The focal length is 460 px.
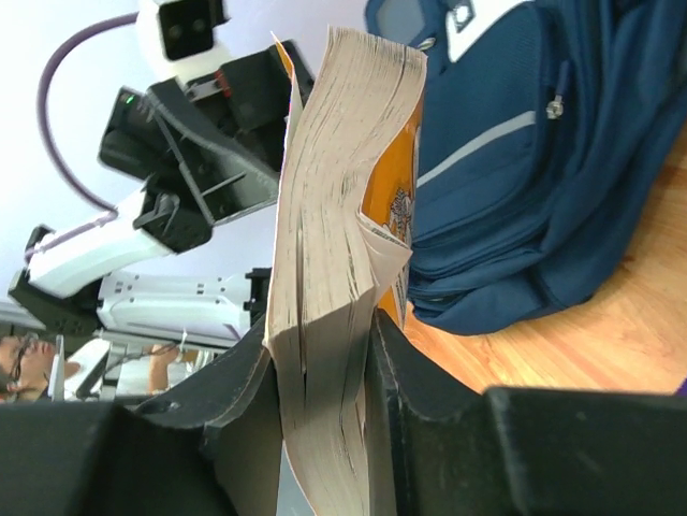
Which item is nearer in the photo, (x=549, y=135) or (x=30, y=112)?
(x=549, y=135)

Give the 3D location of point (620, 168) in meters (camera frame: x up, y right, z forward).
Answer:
(0.057, 0.177, 0.298)

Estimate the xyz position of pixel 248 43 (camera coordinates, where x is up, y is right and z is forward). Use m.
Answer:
(0.366, -0.163, 0.775)

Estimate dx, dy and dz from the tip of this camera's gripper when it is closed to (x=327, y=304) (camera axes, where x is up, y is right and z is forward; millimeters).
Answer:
(5, 8, -33)

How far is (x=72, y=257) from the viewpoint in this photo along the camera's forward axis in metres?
0.491

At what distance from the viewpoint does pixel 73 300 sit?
55.5 centimetres

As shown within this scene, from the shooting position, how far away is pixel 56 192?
778mm

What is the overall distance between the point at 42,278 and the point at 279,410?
51.6 centimetres

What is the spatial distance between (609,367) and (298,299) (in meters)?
0.290

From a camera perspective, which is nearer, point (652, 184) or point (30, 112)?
point (652, 184)

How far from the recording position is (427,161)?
453 mm

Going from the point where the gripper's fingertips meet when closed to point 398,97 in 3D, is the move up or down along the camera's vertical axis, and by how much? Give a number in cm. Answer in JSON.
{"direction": "up", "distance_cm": 7.2}

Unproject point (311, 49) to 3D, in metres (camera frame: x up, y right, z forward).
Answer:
(0.367, -0.057, 0.807)

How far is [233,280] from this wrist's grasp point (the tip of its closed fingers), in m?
0.493

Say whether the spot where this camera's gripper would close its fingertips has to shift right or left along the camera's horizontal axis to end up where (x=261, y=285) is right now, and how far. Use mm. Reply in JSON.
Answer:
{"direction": "left", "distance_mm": 99}

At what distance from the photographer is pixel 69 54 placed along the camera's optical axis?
0.708 metres

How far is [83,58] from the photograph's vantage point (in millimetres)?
716

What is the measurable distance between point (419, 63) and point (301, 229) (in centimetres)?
8.1

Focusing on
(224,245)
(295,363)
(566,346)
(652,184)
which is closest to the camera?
(295,363)

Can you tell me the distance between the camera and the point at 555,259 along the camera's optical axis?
32.9 cm

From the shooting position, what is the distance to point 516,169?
0.330 meters

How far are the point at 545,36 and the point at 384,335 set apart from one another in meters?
0.303

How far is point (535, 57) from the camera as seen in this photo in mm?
322

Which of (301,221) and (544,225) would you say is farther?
(544,225)

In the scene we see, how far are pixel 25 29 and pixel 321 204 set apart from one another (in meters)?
0.800

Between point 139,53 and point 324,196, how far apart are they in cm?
75.7

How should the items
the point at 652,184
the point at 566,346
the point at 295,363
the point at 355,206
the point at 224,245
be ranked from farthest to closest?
the point at 224,245 → the point at 566,346 → the point at 652,184 → the point at 355,206 → the point at 295,363
